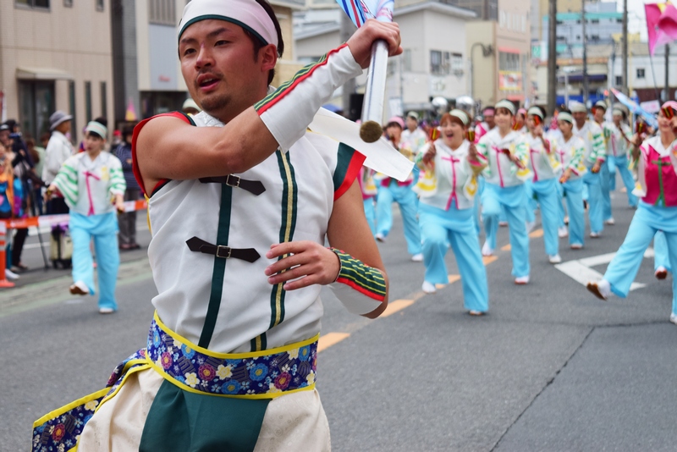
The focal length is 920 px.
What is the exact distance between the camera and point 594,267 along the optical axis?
1124cm

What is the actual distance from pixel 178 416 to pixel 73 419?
365 millimetres

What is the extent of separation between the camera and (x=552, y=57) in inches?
1219

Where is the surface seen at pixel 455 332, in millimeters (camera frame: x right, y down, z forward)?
(959, 869, 7543)

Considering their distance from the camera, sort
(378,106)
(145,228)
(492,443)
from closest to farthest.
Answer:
(378,106), (492,443), (145,228)

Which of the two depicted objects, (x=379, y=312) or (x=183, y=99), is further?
(x=183, y=99)

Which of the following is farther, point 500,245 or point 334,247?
point 500,245

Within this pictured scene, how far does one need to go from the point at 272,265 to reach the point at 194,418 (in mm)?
503

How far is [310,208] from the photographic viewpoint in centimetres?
228

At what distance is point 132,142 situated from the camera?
2.31 metres

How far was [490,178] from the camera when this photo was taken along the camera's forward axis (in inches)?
452

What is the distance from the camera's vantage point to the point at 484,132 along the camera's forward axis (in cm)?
1414

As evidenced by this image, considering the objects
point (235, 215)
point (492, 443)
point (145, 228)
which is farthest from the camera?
point (145, 228)

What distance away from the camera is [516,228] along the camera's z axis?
10469 mm

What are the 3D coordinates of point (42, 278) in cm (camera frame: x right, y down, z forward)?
(-356, 64, 1110)

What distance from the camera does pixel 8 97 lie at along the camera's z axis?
2361 cm

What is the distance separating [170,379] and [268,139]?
75 centimetres

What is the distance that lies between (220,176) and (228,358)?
0.45 metres

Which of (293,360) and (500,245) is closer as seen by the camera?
(293,360)

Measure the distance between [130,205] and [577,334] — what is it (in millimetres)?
7128

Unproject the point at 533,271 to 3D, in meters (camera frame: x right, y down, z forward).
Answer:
(2.33, 0.54, 11.02)

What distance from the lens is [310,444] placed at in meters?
2.31

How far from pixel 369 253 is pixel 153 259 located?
0.56m
